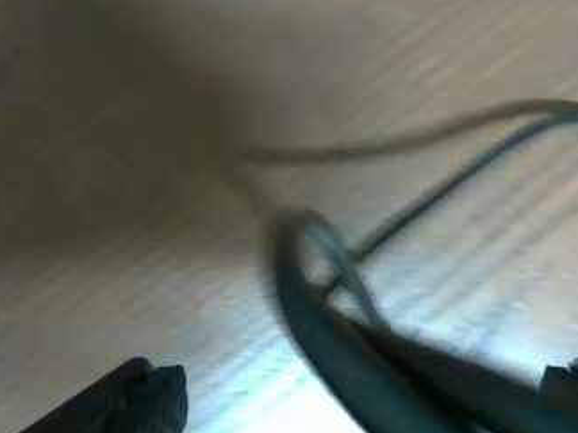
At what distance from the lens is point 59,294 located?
18.8 centimetres

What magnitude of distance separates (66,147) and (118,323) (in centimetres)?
5.7

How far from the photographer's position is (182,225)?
19.1 centimetres

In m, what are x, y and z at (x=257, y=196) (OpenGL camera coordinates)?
(-0.010, 0.007, -0.193)

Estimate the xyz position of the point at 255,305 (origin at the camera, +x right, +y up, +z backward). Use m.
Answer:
(-0.010, -0.029, -0.192)

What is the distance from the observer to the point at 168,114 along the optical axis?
0.627 ft

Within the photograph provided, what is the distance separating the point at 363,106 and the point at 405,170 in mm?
26

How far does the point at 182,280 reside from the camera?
0.190 m

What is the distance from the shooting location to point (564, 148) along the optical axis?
7.91 inches

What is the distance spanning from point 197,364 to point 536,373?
0.117 metres

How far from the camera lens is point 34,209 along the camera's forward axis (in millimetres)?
187

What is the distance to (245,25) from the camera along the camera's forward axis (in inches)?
7.61

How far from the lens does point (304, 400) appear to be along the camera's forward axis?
192 millimetres

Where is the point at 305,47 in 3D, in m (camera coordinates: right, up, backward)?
(0.006, 0.057, -0.195)

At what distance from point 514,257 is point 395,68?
0.079m

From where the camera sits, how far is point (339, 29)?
0.642ft

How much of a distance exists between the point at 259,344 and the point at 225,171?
57 mm

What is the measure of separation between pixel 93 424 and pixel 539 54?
0.189m
